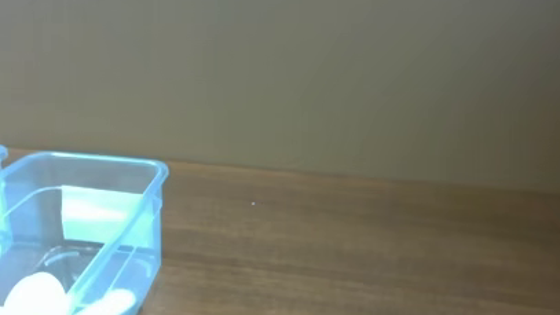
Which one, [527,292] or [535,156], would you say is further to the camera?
[535,156]

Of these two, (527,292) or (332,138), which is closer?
(527,292)

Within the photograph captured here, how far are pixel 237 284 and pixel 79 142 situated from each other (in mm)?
384

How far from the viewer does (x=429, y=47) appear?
56.1 centimetres

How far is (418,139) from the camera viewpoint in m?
0.607

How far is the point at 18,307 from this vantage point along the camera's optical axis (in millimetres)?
321

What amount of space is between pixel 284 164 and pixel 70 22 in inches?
13.29

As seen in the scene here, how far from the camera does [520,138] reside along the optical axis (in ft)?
1.961

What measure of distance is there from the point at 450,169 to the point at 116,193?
443 millimetres

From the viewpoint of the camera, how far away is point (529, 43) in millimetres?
552

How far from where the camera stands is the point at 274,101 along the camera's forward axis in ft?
1.969

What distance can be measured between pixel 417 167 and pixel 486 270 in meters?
0.206

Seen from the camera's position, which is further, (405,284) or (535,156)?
(535,156)

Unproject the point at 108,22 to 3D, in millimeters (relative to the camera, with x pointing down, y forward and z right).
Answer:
(-173, 577, -221)

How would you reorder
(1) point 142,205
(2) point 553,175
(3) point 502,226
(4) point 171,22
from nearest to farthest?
1. (1) point 142,205
2. (3) point 502,226
3. (4) point 171,22
4. (2) point 553,175

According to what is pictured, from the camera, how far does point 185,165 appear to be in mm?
625

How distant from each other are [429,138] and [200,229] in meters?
0.331

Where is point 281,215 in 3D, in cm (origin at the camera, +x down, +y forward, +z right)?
(6.7, 51.6, 0.1)

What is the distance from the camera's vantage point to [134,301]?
13.96 inches

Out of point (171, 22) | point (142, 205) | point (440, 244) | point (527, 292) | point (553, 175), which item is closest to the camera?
point (142, 205)

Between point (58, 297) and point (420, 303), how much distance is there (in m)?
0.300

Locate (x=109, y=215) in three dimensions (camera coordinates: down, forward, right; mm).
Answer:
(54, 409, -159)

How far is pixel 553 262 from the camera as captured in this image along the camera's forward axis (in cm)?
46.6
